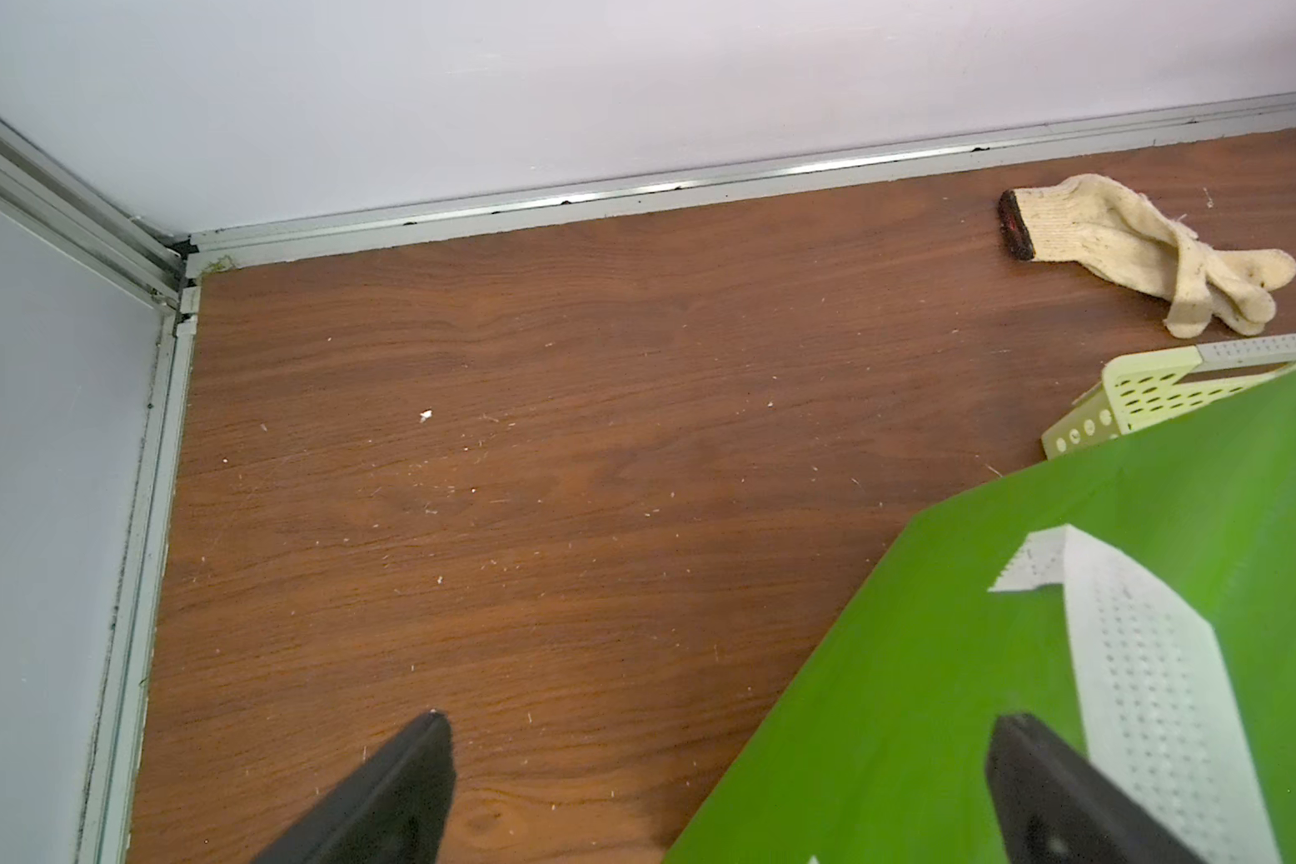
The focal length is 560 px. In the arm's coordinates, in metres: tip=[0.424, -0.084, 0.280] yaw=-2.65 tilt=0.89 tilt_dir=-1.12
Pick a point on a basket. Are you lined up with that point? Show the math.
Basket: pixel (1156, 387)
Where the gripper would land, going straight down: (693, 686)
Gap right in the image ≈ 0.279 m
Gap up in the image ≈ 0.155 m
Image right, in the arm's axes = (cos(yaw), sin(yaw)) = (cos(-2.65), sin(-2.65)) = (-0.882, -0.472)
Image up, in the arm's axes = (-sin(yaw), cos(yaw)) = (0.472, -0.882)
Move = gap right · image right + gap up · image up = 0.279 · (-0.882, -0.472) + 0.155 · (0.472, -0.882) = (-0.173, -0.268) m
Goal = tip + move = (0.424, -0.084) + (-0.173, -0.268) = (0.251, -0.352) m
Distance to move = √((-0.173)² + (-0.268)²) = 0.319 m
Lined up (within 0.02 m)? 0.319 ≥ 0.02, so no
